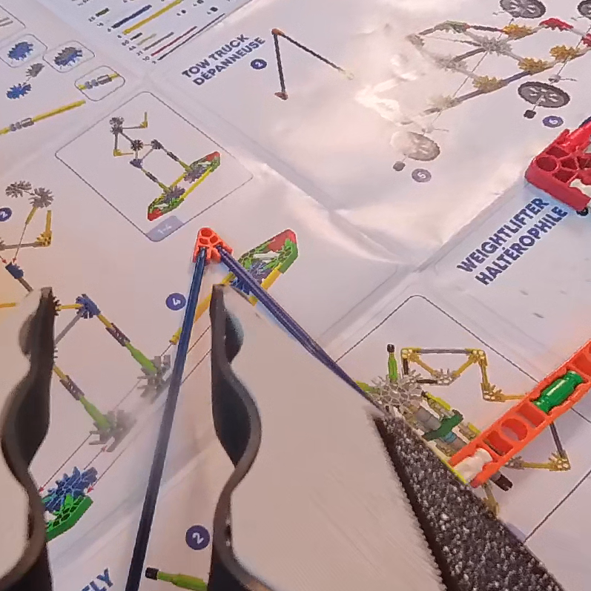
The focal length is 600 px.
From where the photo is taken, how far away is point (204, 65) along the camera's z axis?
275mm

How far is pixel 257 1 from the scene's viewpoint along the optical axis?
30.1 centimetres

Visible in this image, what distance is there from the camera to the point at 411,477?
0.293 feet

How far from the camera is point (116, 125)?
9.84 inches
